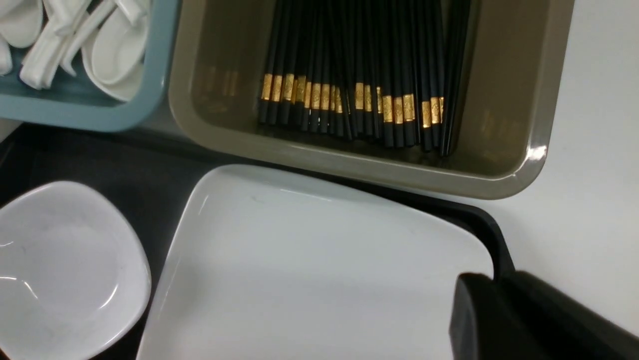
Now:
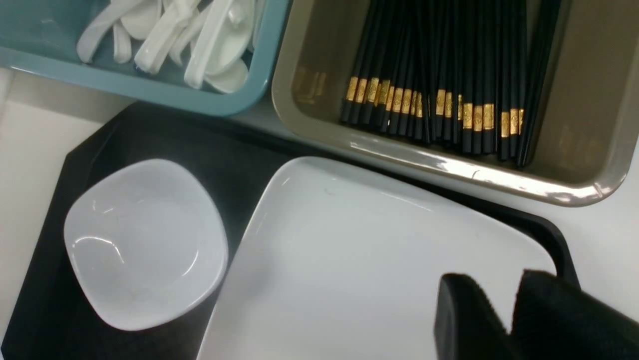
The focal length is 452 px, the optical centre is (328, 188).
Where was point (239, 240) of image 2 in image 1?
[162, 261]
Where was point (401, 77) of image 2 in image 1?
[317, 71]
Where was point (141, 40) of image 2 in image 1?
[22, 48]
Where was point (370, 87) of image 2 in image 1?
[285, 84]
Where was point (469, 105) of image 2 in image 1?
[388, 97]
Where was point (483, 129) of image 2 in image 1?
[404, 121]
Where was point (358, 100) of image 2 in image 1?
[275, 98]
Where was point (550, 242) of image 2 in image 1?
[485, 232]
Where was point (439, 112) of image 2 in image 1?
[359, 106]
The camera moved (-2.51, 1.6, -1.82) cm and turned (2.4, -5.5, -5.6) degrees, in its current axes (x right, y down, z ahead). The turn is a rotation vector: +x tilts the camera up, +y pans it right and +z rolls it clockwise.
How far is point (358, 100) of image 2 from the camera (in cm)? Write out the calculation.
In image 1: (275, 98)
Lens distortion: small
With the camera's turn undone = (275, 98) rotated by (-2.4, 5.5, 5.6) degrees = (327, 115)
Disparity in x = 327 − 358 = -31 px
Pixels from centre = 327 − 328 = -1 px
Depth = (focal length × move right − pixels from centre × move ahead) ÷ disparity = (452 × (-2.51) − (-1) × (-1.82)) ÷ (-31) = (-1134.52 − 1.82) ÷ (-31) = -1136.34 ÷ (-31) = 36.7 cm
